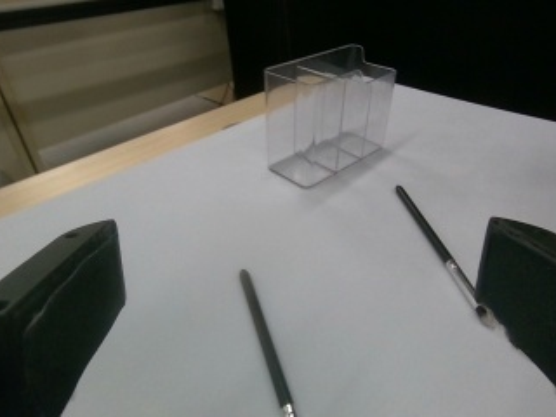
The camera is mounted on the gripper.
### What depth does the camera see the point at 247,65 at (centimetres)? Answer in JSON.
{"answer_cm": 135.2}

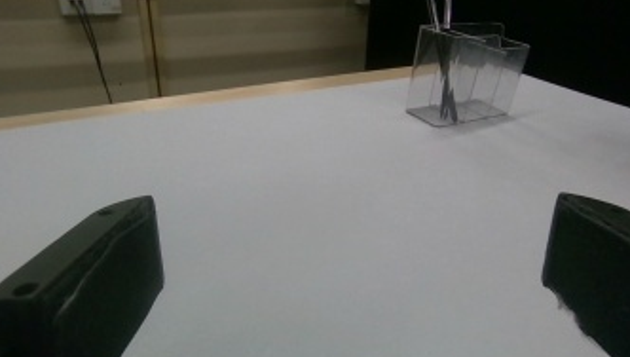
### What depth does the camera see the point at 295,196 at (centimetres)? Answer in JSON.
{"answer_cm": 32.6}

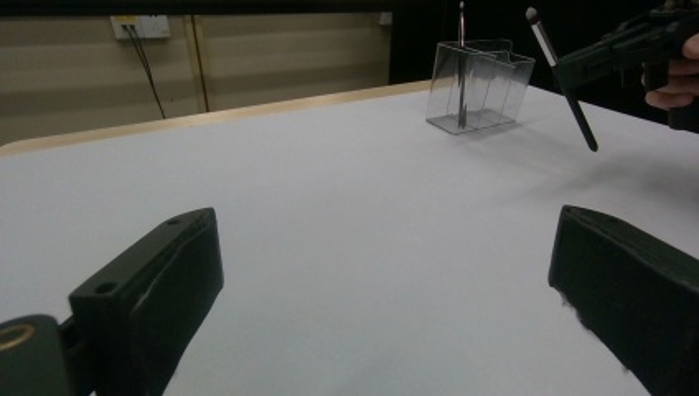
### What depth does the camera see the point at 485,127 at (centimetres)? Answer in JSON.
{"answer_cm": 48.0}

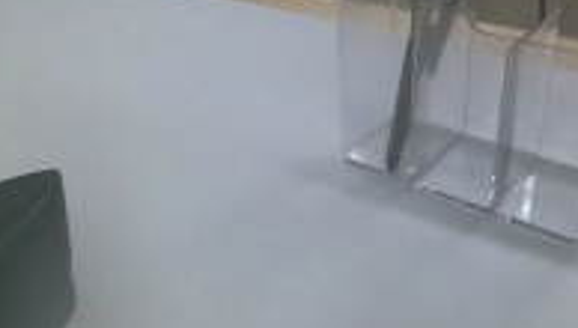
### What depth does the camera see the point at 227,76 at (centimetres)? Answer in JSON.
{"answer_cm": 42.9}

